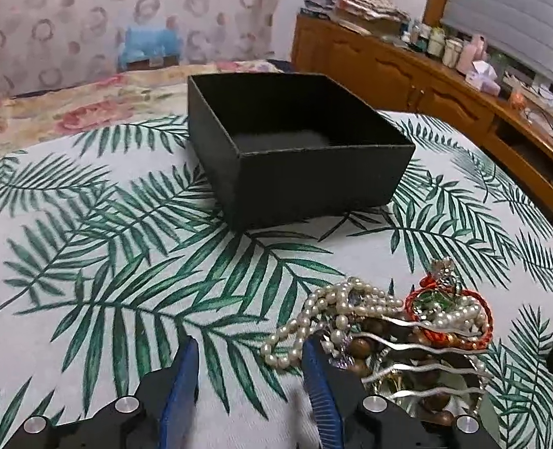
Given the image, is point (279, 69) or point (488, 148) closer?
point (488, 148)

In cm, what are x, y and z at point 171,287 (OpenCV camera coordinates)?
(-5.5, 3.2, 15.8)

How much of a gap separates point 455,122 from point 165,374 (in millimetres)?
1408

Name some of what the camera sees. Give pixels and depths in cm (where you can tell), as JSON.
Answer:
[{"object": "open black box", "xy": [294, 150]}, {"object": "palm-leaf tablecloth", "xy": [86, 275], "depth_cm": 15.3}, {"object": "wooden sideboard", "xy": [434, 88], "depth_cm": 120.2}]

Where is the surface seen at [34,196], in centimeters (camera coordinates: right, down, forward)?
(-17.9, -2.7, 18.9)

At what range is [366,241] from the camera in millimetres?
207

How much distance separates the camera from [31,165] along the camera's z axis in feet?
0.701

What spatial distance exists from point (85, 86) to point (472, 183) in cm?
134.6

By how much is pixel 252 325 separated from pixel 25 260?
0.145 m

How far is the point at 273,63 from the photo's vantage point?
1.381m

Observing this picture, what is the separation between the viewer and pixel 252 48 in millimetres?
1903

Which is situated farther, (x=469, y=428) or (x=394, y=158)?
(x=394, y=158)

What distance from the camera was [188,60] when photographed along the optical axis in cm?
179.9

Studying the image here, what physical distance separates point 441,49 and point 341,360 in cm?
184.3

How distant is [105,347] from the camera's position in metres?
0.127

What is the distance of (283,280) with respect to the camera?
6.84 inches

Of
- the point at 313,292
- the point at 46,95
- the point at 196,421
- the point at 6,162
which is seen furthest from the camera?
the point at 46,95

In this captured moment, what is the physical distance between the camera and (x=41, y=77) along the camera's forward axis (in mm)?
1379
